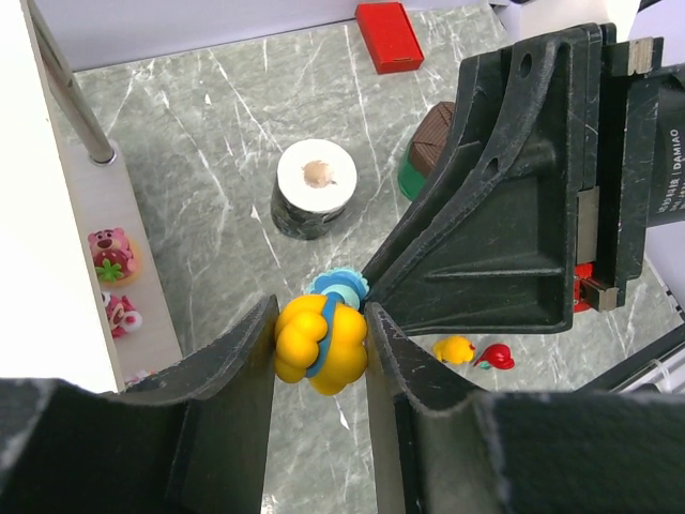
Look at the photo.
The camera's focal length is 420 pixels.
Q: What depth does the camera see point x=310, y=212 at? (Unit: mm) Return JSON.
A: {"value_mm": 502}
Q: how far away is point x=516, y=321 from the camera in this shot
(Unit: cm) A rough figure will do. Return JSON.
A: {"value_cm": 16}
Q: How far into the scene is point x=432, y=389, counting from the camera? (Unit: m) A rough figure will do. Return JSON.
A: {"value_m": 0.07}
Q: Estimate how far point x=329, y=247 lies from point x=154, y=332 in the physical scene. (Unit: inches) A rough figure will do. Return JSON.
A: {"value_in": 10}
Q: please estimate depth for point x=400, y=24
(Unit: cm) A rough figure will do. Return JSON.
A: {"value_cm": 73}
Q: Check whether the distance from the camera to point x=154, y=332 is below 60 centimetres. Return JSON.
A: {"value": true}
